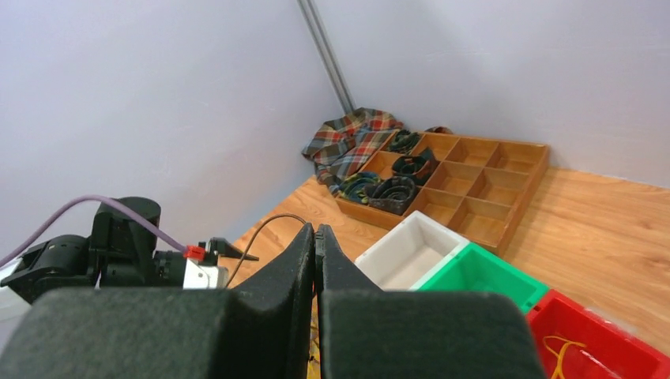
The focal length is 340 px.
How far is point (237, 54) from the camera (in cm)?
81.5
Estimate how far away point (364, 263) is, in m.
0.57
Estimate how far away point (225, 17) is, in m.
0.78
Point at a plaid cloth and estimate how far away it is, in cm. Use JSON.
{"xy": [350, 137], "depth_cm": 91.7}
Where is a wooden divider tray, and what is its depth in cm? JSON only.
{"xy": [478, 191], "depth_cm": 66.2}
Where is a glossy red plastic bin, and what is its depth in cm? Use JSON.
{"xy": [615, 355], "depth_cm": 37.1}
